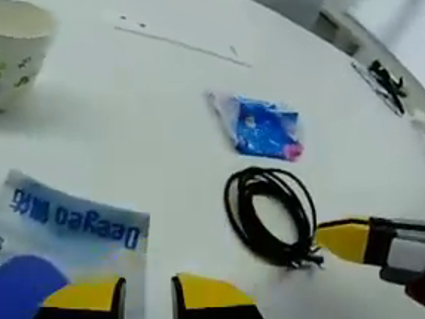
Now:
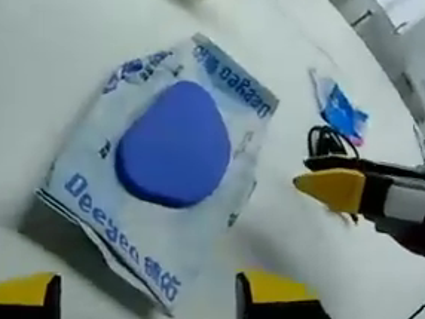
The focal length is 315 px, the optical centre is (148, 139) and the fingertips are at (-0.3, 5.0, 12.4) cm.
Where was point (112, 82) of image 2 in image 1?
out of view
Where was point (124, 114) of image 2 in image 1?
out of view
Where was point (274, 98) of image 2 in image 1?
[140, 217]
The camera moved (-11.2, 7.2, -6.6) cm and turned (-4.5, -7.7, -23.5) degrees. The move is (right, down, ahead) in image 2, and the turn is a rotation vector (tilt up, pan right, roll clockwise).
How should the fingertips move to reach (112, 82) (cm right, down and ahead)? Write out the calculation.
Match in image 1: out of view, so can't triangulate
Depth by eye ≈ 21.1 cm
Right of the camera = (x - centre x) * depth / focal length = (112 - 148) * 21.1 / 315 = -2.4 cm
Down from the camera = (y - centre y) * depth / focal length = (82 - 139) * 21.1 / 315 = -3.8 cm
From the fingertips = (right, down, depth) - fingertips = (-2.4, -3.8, 21.1) - (-0.3, 5.0, 12.4) = (-2.1, -8.8, 8.7) cm
Between the fingers? no
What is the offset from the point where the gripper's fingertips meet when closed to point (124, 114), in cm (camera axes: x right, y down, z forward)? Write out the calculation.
Match in image 1: out of view, so can't triangulate
Depth by eye ≈ 20.9 cm
Right of the camera = (x - centre x) * depth / focal length = (124 - 148) * 20.9 / 315 = -1.6 cm
Down from the camera = (y - centre y) * depth / focal length = (114 - 139) * 20.9 / 315 = -1.7 cm
From the fingertips = (right, down, depth) - fingertips = (-1.6, -1.7, 20.9) - (-0.3, 5.0, 12.4) = (-1.3, -6.7, 8.5) cm
Between the fingers? no
